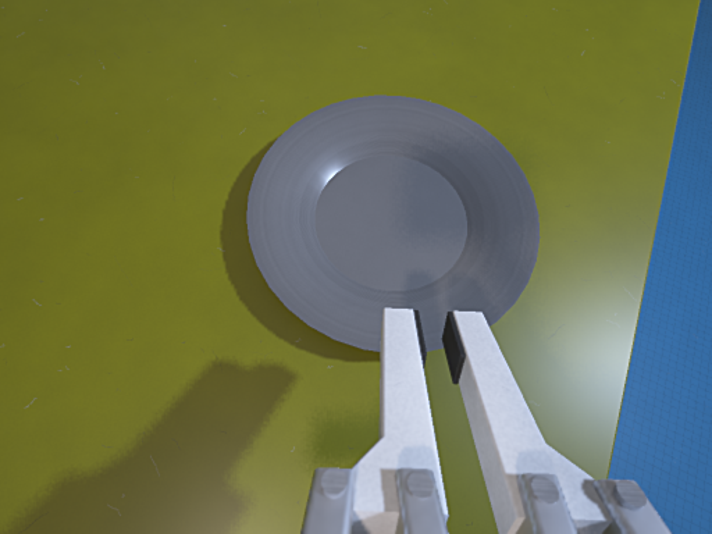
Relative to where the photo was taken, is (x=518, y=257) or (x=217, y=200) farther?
(x=217, y=200)

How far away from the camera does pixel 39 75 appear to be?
22.6cm

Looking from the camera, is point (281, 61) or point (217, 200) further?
point (281, 61)

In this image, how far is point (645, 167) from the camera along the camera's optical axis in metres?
0.22

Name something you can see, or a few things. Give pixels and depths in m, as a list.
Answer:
- plate (391, 219): 0.194 m

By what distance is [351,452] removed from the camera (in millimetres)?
156

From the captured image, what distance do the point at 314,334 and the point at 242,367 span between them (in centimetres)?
3.6

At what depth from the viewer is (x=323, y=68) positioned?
238 millimetres

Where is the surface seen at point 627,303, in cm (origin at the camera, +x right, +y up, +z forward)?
(13.9, -1.9, 18.7)

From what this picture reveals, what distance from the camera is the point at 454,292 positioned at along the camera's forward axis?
175 millimetres

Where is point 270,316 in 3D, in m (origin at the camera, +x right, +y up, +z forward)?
(-0.041, -0.024, 0.177)

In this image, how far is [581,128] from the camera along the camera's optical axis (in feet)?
0.75

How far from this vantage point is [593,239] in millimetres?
200

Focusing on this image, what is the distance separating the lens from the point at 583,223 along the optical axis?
0.20m

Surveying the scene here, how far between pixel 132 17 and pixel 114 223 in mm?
159

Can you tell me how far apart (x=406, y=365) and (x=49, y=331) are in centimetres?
17.3

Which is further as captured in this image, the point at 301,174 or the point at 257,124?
the point at 257,124

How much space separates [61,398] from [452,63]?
0.29 meters
